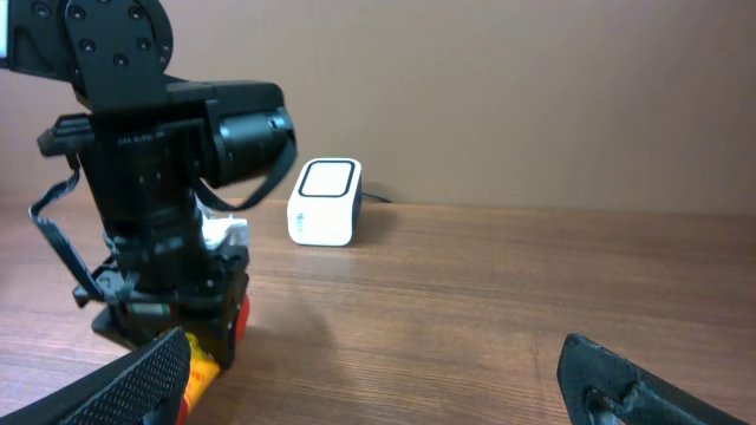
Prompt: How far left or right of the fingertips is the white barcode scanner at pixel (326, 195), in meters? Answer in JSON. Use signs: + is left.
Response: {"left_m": 0.068}

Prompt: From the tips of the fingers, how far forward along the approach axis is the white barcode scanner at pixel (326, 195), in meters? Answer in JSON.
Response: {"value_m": 0.411}

